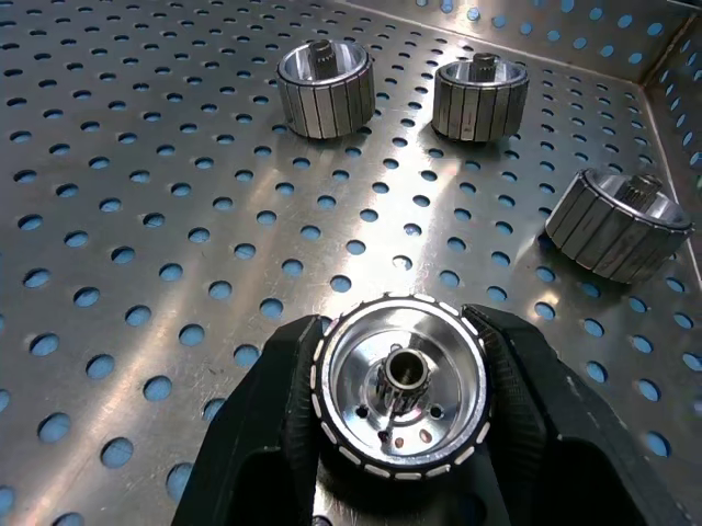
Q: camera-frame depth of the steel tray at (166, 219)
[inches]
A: Approx. 5.7 in.
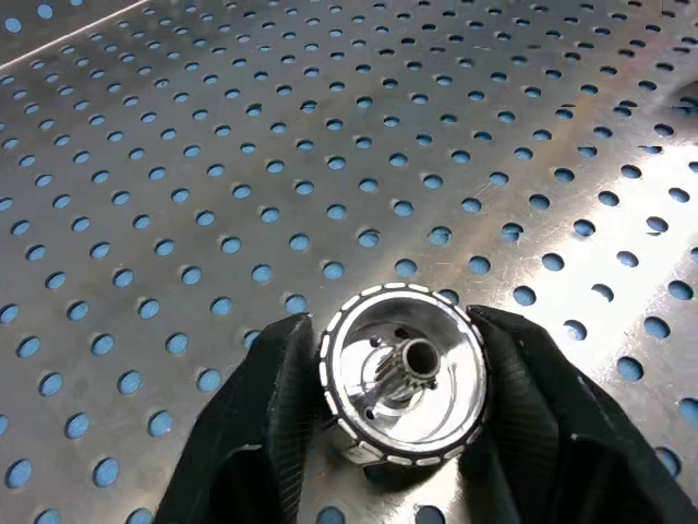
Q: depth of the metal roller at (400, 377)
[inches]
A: Approx. 3.4 in.
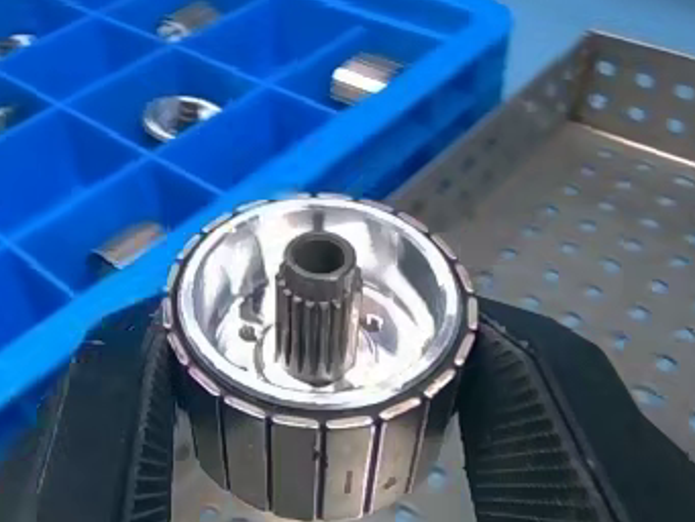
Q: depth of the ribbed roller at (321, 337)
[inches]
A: Approx. 3.4 in.
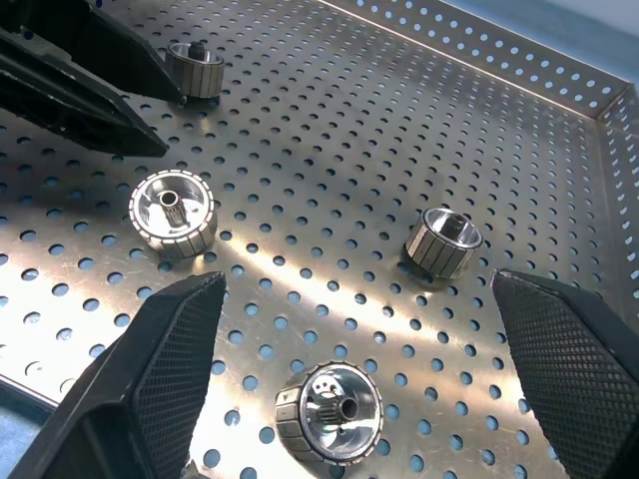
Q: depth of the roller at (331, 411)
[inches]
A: Approx. 5.5 in.
